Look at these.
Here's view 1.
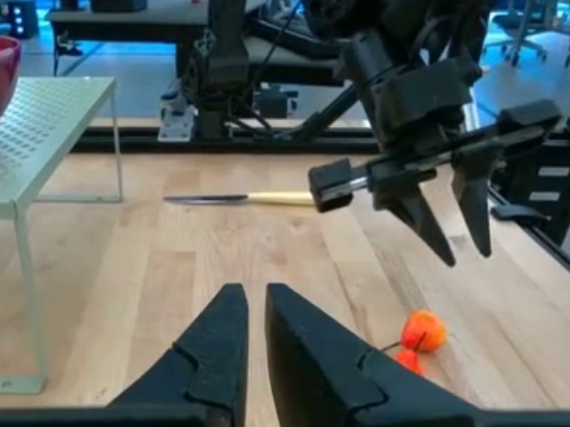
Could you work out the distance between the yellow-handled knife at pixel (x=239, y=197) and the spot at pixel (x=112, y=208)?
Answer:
Roughly 15.8 centimeters in a straight line.
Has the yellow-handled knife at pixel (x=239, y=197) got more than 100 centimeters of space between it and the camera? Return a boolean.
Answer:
false
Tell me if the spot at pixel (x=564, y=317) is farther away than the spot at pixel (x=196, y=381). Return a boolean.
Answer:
true
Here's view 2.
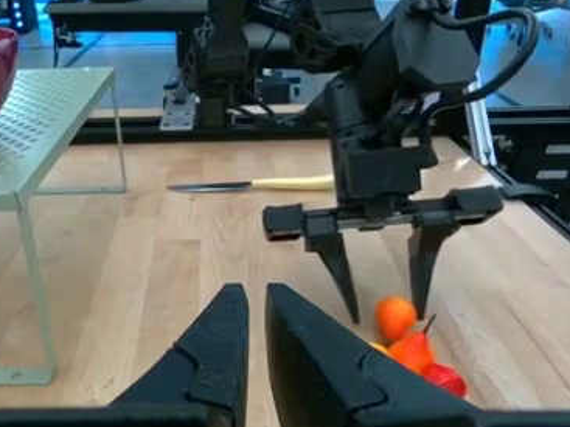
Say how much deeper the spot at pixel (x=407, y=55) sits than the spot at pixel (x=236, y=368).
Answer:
The spot at pixel (x=407, y=55) is farther by 28.1 centimeters.
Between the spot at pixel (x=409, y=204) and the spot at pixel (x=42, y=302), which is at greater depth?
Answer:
The spot at pixel (x=409, y=204) is the more distant one.
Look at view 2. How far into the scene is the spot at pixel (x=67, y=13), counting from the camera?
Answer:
Around 113.9 centimeters.
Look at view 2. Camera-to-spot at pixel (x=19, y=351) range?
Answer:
Looks like 36.1 centimeters.
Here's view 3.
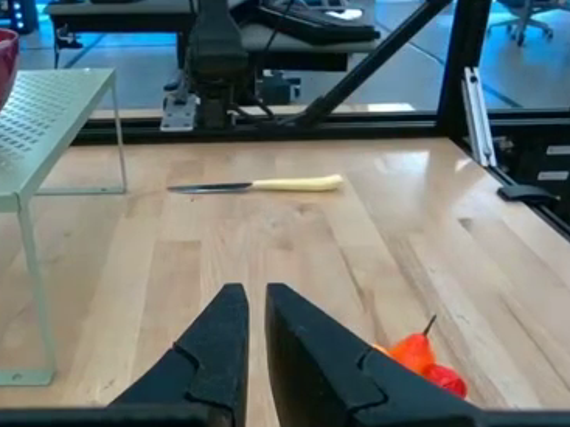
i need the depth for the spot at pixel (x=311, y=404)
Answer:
Around 7.5 centimeters.
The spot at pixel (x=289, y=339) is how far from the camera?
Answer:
Somewhere near 8.4 centimeters.
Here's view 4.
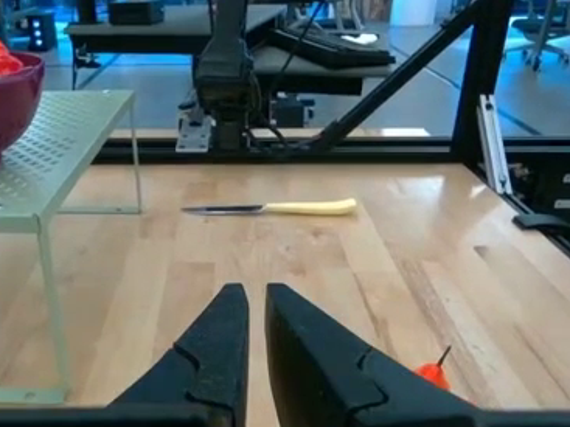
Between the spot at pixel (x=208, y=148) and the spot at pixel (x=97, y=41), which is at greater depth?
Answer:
The spot at pixel (x=97, y=41) is further.
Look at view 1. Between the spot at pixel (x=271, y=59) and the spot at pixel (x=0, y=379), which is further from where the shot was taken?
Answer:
The spot at pixel (x=271, y=59) is deeper.
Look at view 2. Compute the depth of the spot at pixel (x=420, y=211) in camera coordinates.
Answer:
Approximately 41.2 centimeters.
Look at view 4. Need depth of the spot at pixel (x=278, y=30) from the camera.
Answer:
Roughly 130.8 centimeters.
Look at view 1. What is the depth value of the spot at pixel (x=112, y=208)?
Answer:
The depth is 58.8 centimeters.
